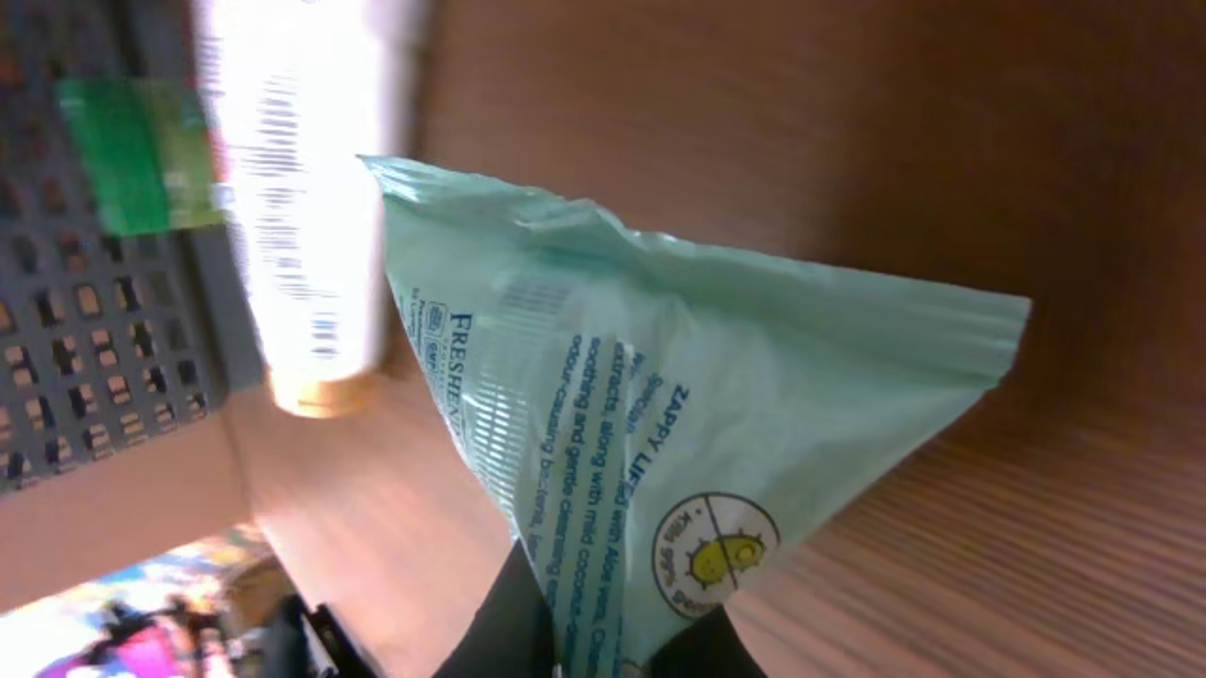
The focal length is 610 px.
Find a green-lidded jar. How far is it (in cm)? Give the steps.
Location: (136, 119)
Edge pixels: (127, 80), (152, 233)
Size in the image = sqrt((152 - 127)**2 + (233 - 80)**2) = 155 px
True size ~ 6.4 cm
Depth = focal length * true size / size in the image = 610 * 6.4 / 155 = 25.2 cm
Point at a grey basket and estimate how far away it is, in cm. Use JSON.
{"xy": [106, 379], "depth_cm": 44.5}
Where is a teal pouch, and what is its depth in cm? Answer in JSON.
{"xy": [688, 387], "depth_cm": 7.2}
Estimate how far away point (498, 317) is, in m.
0.08
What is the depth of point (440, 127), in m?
0.20
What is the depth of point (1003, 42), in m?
0.08
